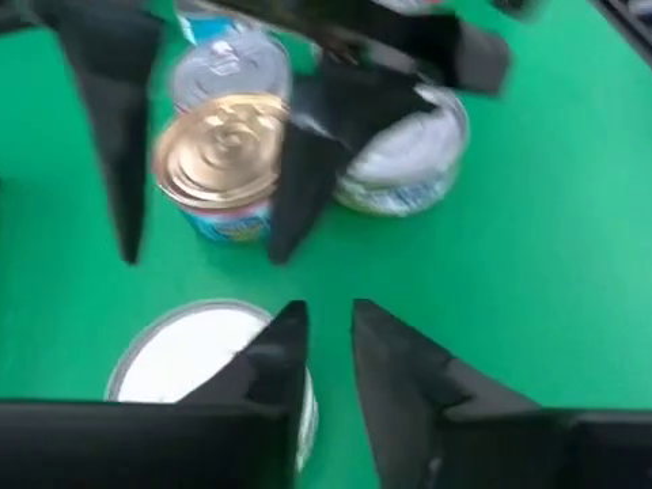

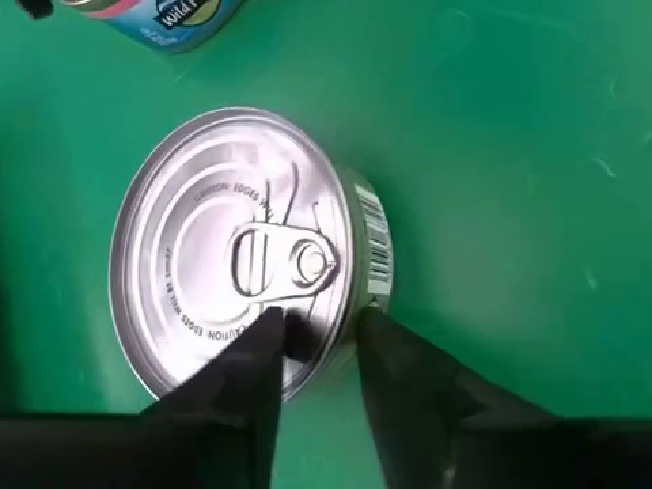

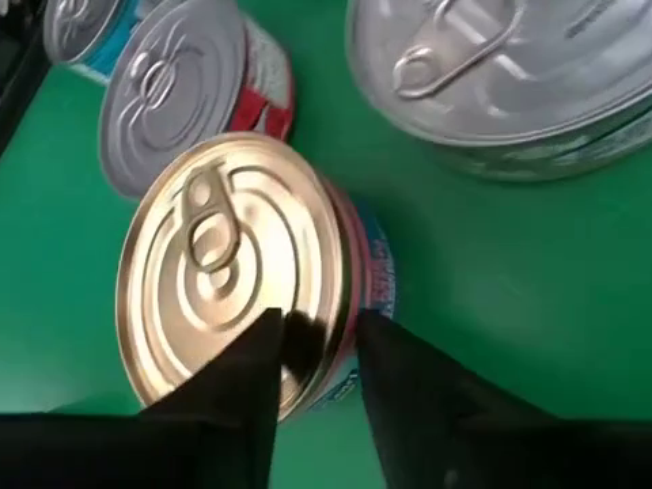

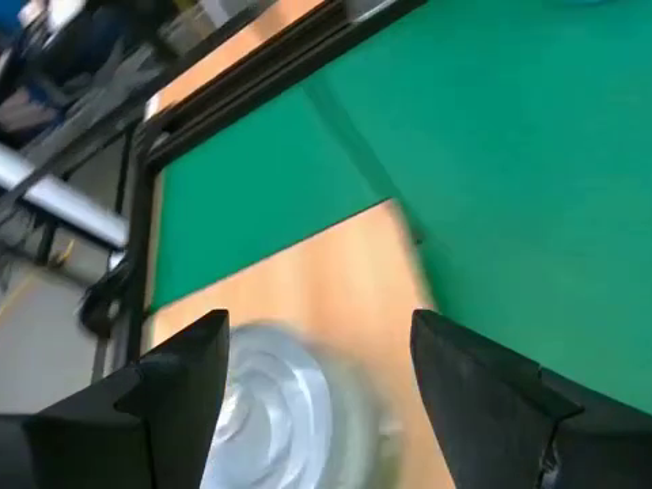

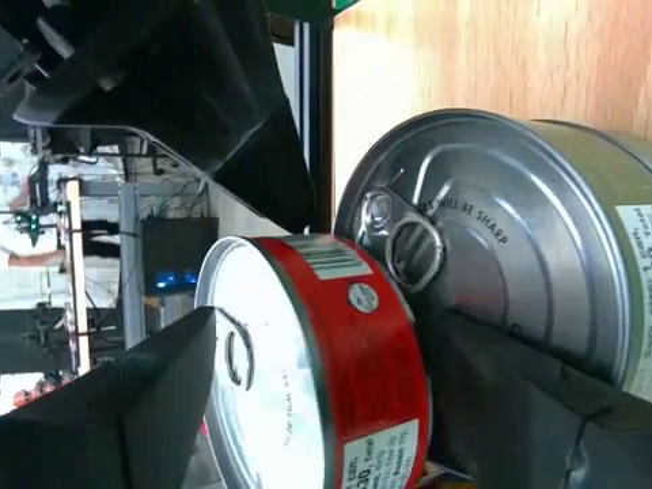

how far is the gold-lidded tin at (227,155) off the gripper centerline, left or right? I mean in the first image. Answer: 4.2 cm to the left, roughly.
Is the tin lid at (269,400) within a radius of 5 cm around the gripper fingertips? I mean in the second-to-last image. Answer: nope
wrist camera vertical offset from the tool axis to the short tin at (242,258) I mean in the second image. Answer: Estimate: 1.4 cm up.
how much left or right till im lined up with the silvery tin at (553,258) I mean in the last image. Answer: Should be 3.9 cm to the right.
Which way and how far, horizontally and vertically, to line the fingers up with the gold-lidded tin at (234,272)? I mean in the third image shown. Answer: That's 2.3 cm to the left and 1.1 cm up.
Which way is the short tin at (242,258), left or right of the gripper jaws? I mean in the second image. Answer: For the short tin at (242,258), it's left.
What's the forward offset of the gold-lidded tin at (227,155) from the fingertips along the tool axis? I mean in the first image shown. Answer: 14.7 cm along the approach axis.
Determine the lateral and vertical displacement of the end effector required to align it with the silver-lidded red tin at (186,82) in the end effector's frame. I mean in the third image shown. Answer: 4.6 cm to the left and 5.8 cm up to line up with the silver-lidded red tin at (186,82).
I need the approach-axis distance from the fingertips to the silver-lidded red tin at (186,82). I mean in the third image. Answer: 7.4 cm more.
